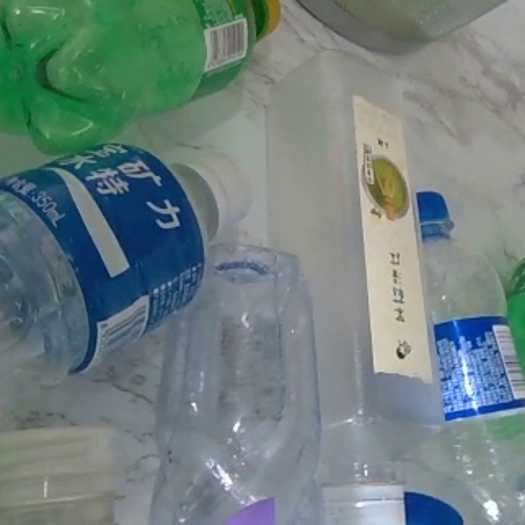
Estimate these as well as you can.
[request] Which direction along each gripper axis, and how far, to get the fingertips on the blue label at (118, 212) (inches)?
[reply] left 2.0 inches / down 1.1 inches / forward 3.4 inches
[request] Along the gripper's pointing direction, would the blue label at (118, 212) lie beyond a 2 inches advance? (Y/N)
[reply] Y
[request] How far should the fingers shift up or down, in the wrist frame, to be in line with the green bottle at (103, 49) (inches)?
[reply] up 0.2 inches
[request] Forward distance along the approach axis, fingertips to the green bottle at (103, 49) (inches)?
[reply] 5.2 inches
